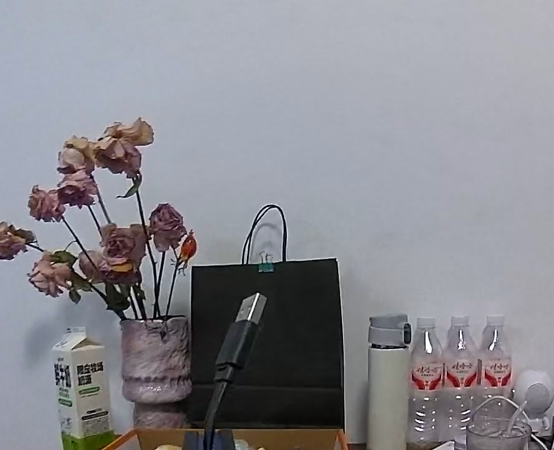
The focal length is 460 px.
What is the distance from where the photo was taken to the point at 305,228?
852 millimetres

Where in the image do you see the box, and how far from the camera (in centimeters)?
(141, 439), 64.8 centimeters

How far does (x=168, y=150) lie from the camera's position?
92.4 centimetres

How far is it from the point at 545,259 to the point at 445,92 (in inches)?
14.09

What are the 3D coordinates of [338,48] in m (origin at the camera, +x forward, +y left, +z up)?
(0.888, -0.131, 0.361)

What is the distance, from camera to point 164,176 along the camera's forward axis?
36.14 inches

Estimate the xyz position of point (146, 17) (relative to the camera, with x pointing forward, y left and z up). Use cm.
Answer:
(98.6, 27.9, 50.1)

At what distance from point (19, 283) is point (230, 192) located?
54.6cm

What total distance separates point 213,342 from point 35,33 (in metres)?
0.95

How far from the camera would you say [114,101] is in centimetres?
96.9

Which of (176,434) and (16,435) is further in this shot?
(16,435)

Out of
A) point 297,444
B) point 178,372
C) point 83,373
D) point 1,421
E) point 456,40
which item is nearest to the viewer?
point 297,444

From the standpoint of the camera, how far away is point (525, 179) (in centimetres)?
78.8

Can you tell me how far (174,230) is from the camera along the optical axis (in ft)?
2.35

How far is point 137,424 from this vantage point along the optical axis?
747 mm

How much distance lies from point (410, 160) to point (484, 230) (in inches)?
7.24

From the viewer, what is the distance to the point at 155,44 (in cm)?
96.8

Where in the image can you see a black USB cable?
[236,356]

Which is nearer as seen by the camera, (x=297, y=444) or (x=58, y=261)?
(x=297, y=444)
